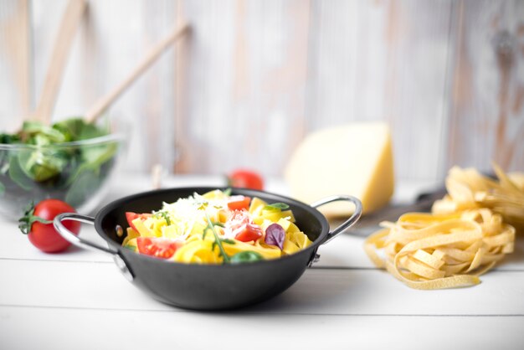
what length is the black pan at (207, 275)
Use inches.

6.9 in

If I'm looking through this camera, how far away is the wooden stick at (135, 74)? Use inches.

29.6 in

What's the distance from my viewpoint to the cherry tomato at (46, 227)? Use inches.

22.7 in

Can the hand, opened 2 in, get around the cherry tomato at (46, 227)?

yes

